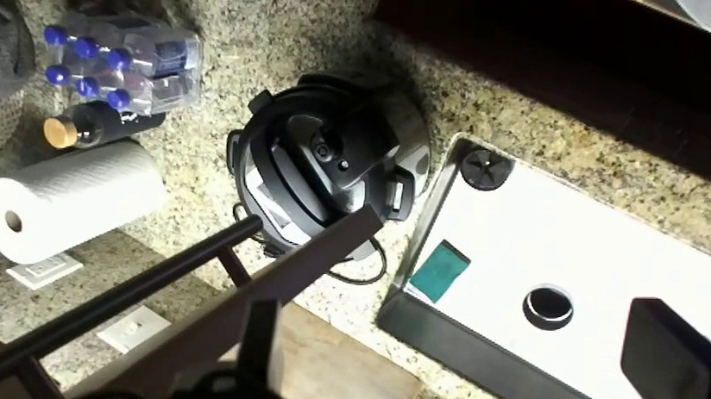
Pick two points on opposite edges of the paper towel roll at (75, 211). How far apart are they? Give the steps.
Actual size ≈ 16.0 cm
Edges: (57, 157), (86, 241)
Size in pixels = √((86 − 57)² + (241 − 157)²) = 89 px
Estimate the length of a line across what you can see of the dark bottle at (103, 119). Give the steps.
Actual size ≈ 7.1 cm
Edges: (98, 101), (109, 142)
Size in pixels = √((109 − 98)² + (142 − 101)²) = 42 px
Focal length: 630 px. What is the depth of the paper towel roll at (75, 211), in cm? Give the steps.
Depth = focal length × actual size / size in pixels = 630 × 16.0 / 89 = 113.3 cm
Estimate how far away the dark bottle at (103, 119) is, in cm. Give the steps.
Depth = focal length × actual size / size in pixels = 630 × 7.1 / 42 = 106.5 cm
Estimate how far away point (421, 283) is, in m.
1.28
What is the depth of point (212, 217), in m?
1.24
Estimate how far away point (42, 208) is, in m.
1.05
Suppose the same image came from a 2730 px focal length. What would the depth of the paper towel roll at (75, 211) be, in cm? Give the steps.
Depth = focal length × actual size / size in pixels = 2730 × 16.0 / 89 = 490.8 cm
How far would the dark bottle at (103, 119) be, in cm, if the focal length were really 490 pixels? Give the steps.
Depth = focal length × actual size / size in pixels = 490 × 7.1 / 42 = 82.8 cm
